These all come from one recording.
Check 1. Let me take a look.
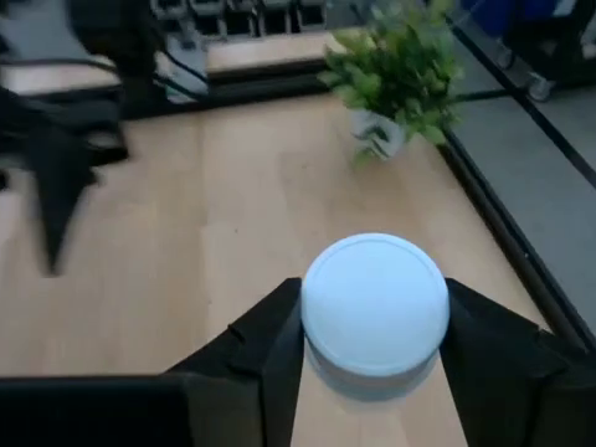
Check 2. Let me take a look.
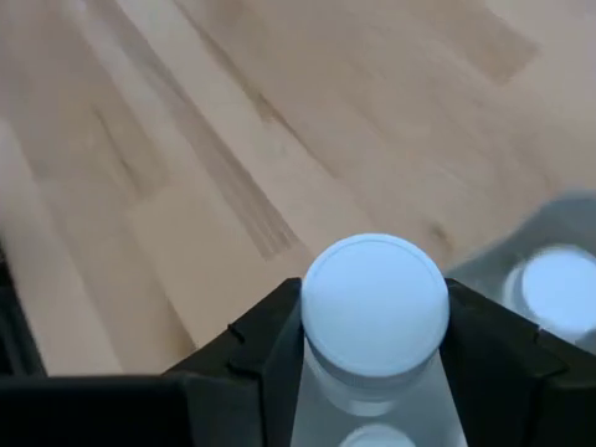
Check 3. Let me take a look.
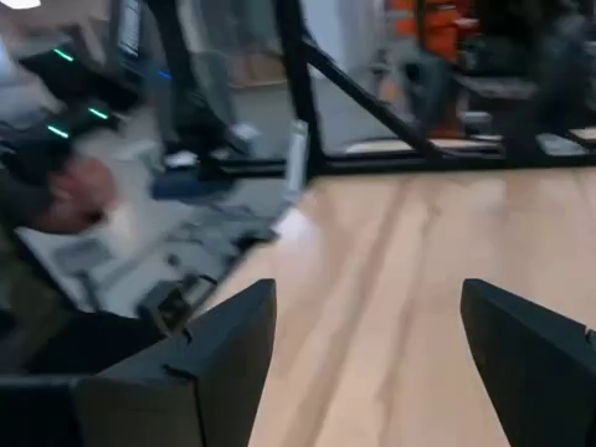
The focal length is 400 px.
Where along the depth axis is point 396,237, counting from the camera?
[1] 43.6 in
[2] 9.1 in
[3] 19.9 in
3
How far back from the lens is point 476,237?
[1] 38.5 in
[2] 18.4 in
2
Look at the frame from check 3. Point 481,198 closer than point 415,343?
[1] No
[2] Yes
1
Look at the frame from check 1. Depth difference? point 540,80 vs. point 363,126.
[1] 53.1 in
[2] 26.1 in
1
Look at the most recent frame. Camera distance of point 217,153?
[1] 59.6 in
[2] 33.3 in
2
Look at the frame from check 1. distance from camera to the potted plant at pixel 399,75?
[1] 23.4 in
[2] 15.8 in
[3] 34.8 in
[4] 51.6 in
2
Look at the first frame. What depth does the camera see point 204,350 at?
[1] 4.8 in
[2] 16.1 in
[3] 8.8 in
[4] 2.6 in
4
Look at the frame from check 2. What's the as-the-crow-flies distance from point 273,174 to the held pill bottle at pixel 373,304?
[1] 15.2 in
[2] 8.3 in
2
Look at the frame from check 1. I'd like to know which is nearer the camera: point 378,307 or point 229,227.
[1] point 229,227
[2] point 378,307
2
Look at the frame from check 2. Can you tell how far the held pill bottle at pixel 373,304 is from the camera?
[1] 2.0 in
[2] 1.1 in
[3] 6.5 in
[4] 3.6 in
4
